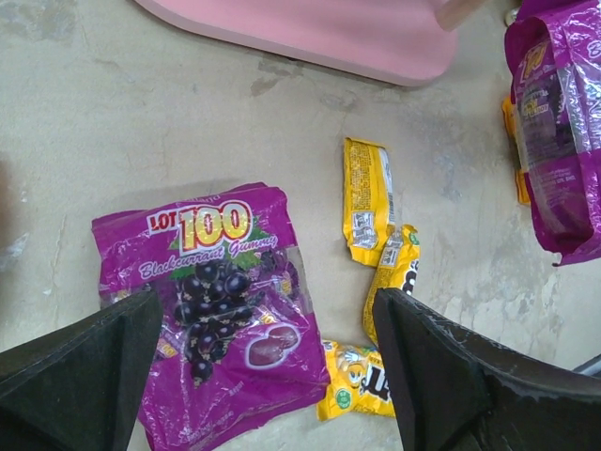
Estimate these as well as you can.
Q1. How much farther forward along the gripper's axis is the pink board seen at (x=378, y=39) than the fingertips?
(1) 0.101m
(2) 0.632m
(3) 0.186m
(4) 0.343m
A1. 4

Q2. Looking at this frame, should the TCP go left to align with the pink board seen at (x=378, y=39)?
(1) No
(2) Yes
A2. 1

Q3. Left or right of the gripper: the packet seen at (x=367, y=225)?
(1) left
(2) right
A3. 2

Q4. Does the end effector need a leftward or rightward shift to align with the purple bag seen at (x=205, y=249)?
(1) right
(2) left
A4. 2

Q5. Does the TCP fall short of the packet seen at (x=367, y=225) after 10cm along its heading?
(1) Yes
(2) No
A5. 1

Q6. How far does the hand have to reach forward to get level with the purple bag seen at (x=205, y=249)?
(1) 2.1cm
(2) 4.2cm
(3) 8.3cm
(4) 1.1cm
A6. 3

